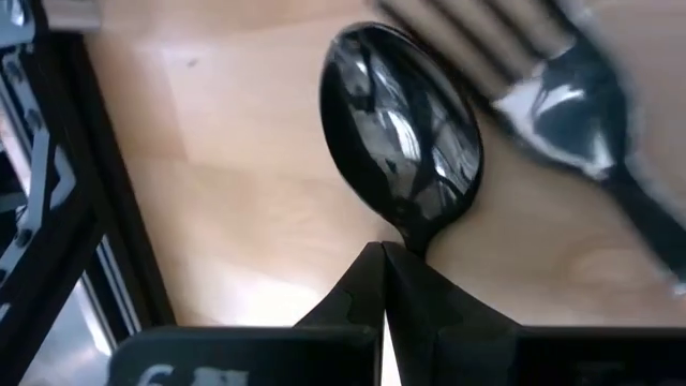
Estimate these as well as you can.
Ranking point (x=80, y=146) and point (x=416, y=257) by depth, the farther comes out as point (x=80, y=146).
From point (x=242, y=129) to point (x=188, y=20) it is 3.8 cm.
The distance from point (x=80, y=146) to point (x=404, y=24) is 14.7 cm.
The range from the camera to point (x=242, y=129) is 11.7 cm.
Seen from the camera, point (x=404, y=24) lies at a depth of 8.2 cm.
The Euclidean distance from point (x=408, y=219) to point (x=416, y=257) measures 1.2 cm.
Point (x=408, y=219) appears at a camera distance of 9.7 cm.
